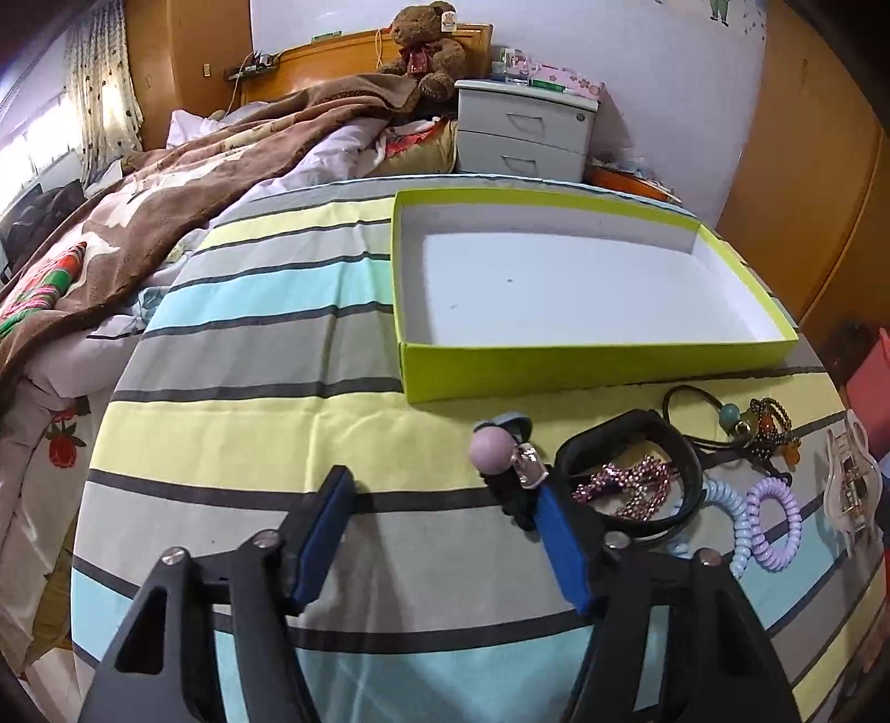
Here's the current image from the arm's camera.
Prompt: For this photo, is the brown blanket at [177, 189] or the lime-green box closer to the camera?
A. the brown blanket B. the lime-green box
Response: B. the lime-green box

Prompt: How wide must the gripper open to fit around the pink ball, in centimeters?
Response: 1.4cm.

